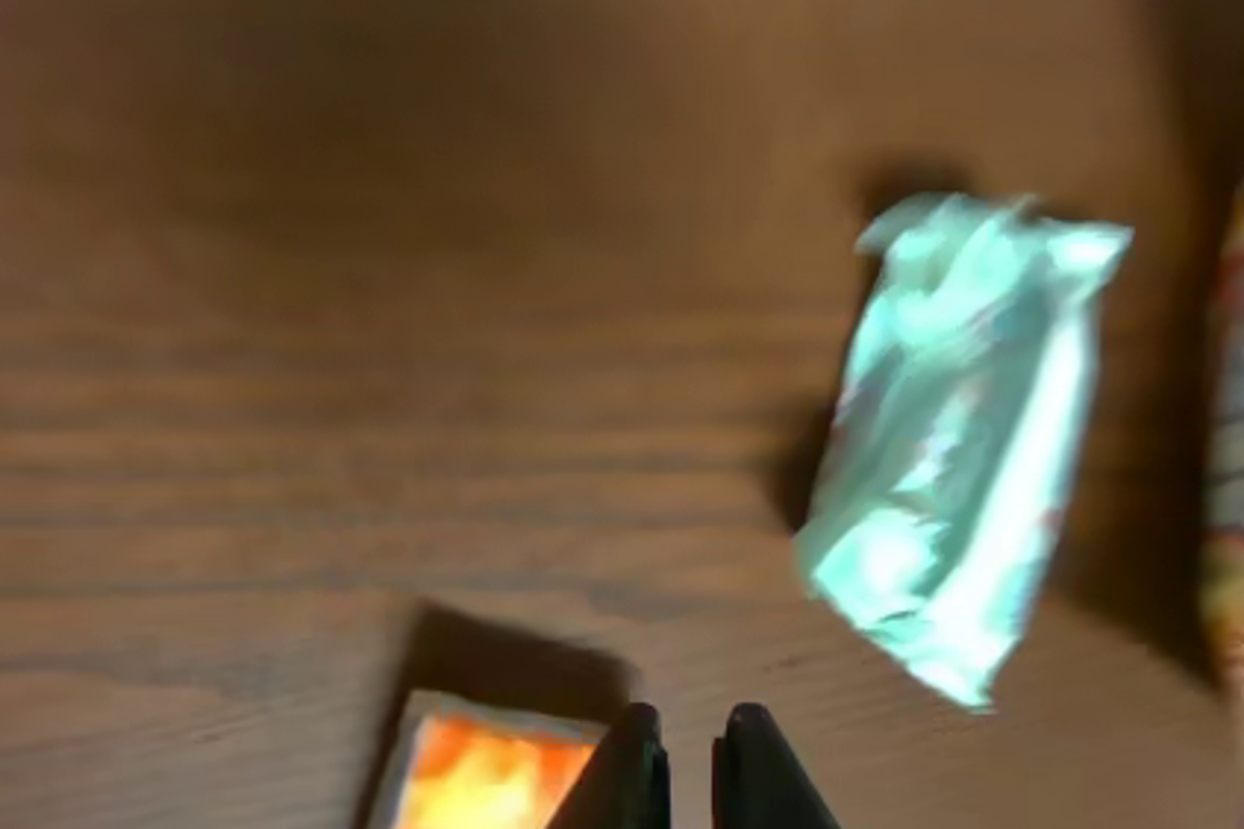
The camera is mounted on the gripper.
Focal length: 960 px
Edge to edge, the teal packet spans 5.4 centimeters.
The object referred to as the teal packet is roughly 10.9 centimeters long.
